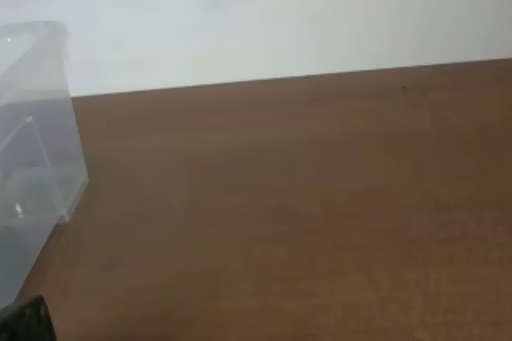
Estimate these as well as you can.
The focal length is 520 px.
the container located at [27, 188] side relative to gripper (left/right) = left
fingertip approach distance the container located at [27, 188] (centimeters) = 23.5
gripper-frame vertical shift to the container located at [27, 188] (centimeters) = down by 11.1
